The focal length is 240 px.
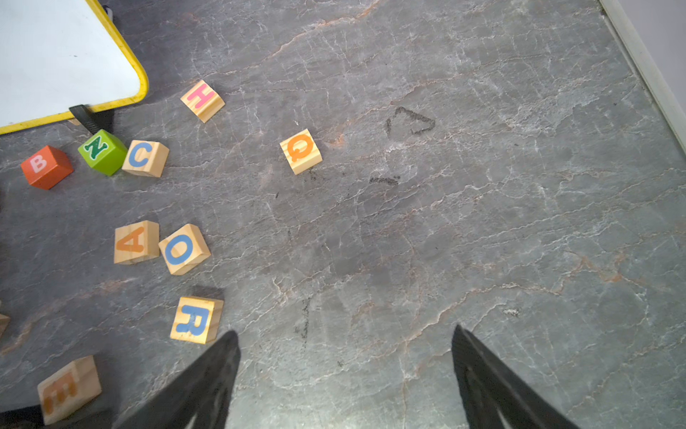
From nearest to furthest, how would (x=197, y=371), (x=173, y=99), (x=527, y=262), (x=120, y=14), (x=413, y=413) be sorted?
(x=197, y=371)
(x=413, y=413)
(x=527, y=262)
(x=173, y=99)
(x=120, y=14)

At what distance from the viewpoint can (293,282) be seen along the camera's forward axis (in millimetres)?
208

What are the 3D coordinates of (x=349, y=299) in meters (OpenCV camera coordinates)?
(0.004, 0.070, 0.202)

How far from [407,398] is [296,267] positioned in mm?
127

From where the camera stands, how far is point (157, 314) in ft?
0.681

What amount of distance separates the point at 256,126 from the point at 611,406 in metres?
0.364

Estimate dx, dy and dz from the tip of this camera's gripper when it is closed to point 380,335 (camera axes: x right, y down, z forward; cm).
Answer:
(2.9, 4.4, 9.8)

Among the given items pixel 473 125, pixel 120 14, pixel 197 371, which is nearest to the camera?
pixel 197 371

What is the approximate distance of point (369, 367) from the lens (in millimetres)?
187

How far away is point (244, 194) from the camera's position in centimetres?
23.3

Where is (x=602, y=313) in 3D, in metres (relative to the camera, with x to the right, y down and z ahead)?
(0.203, 0.076, 0.188)

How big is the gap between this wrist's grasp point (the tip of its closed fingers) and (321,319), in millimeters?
110

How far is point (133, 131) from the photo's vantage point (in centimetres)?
25.9

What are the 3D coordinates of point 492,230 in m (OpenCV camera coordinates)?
(0.130, 0.017, 0.210)

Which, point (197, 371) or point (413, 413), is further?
point (413, 413)

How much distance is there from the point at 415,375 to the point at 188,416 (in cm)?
16.4

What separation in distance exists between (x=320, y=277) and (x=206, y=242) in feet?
0.365

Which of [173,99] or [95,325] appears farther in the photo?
[173,99]

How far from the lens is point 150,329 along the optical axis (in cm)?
20.4

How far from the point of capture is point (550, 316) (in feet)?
0.623

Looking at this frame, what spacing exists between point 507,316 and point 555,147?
0.515ft

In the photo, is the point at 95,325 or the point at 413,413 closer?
the point at 413,413

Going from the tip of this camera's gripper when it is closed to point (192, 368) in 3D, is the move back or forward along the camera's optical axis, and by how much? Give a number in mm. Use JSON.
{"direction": "back", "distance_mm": 21}

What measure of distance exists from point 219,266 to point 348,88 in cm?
21.1

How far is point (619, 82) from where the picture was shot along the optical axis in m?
0.245

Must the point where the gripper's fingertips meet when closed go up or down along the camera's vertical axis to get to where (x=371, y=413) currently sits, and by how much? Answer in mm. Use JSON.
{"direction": "down", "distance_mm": 91}

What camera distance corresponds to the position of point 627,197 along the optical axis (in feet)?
0.695
